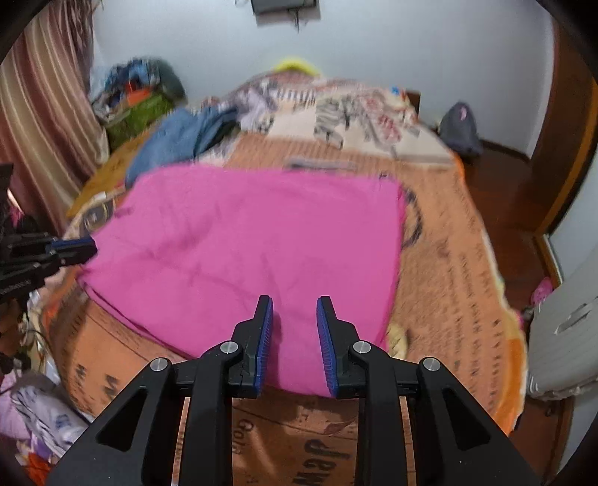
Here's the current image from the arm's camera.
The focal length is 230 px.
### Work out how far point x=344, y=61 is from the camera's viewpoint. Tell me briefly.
1119 millimetres from the camera.

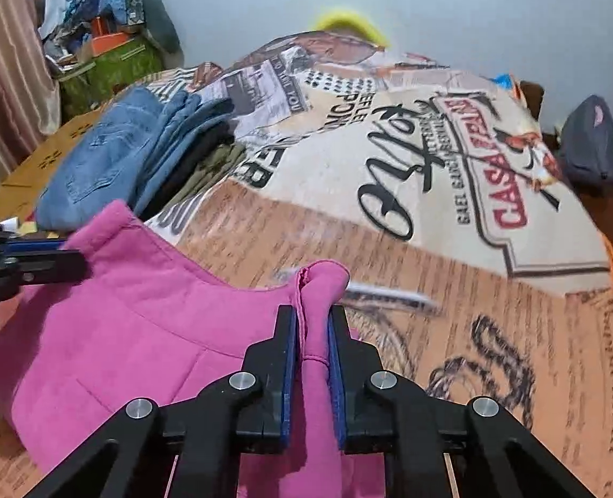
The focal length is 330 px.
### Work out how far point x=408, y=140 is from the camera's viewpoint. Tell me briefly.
334 millimetres from the camera.

